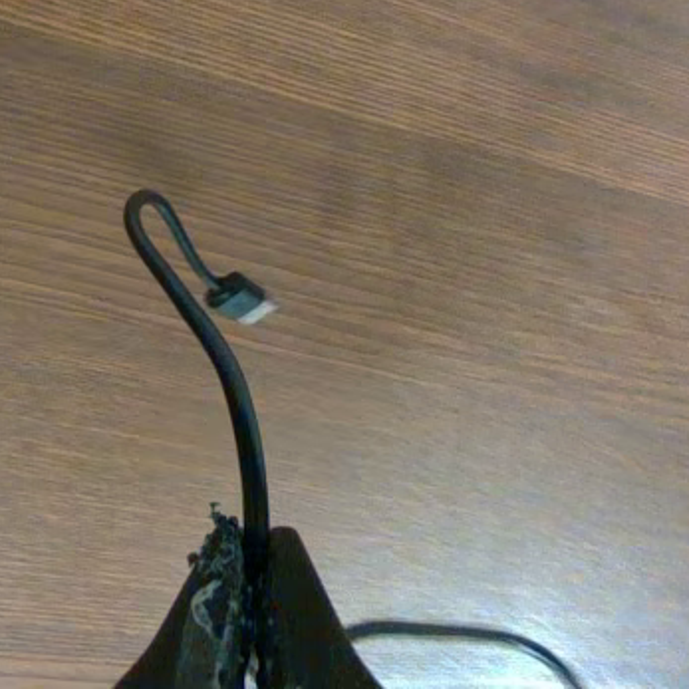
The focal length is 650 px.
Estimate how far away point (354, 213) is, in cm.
27.3
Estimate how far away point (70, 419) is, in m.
0.26
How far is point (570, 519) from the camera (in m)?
0.30
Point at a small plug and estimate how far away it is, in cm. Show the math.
Location: (237, 300)
Opposite edges: (218, 279), (257, 319)
Size in pixels = √((257 − 218)² + (319 − 279)²) = 56 px
Actual size ≈ 2.3 cm
Distance = focal length × actual size / size in pixels = 650 × 2.3 / 56 = 26.7 cm
